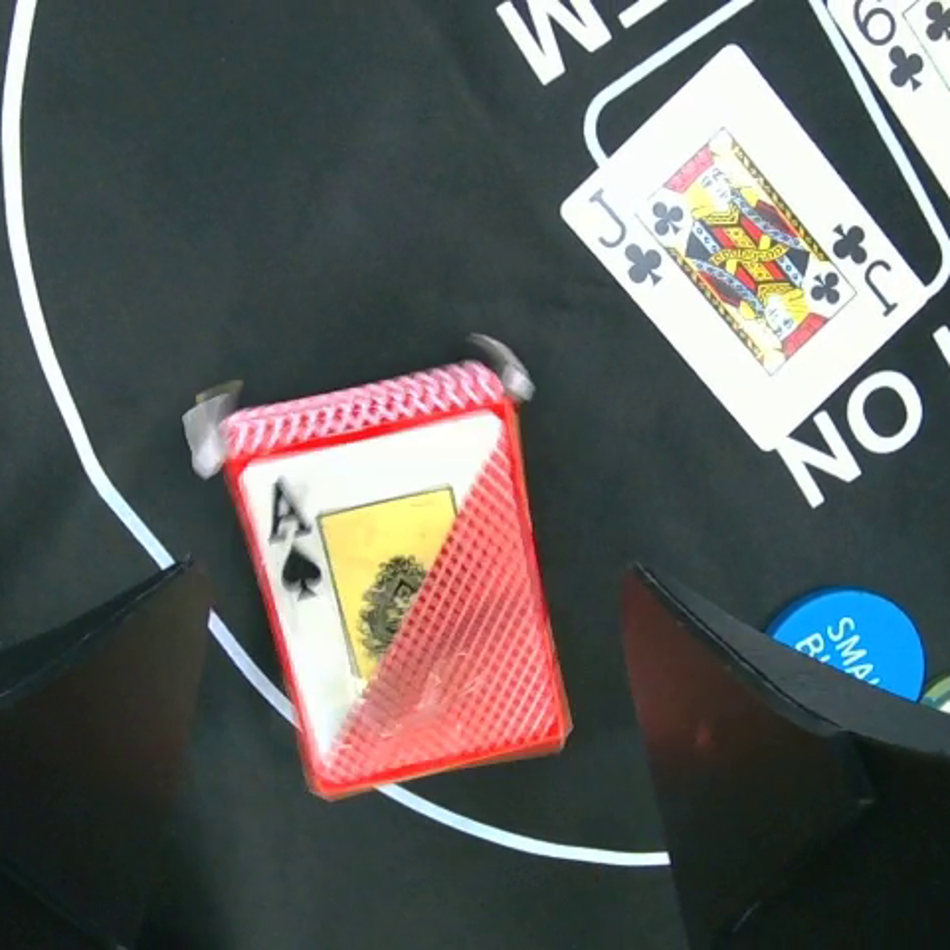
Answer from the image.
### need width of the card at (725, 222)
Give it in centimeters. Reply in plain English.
The breadth of the card at (725, 222) is about 8.7 centimeters.

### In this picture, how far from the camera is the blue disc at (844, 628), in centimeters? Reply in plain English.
The blue disc at (844, 628) is at a depth of 21.8 centimeters.

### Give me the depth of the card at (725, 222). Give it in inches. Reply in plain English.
From where the picture was taken, the card at (725, 222) is about 8.0 inches away.

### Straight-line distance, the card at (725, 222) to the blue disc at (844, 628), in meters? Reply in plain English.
The segment joining the card at (725, 222) and the blue disc at (844, 628) has a length of 0.117 meters.

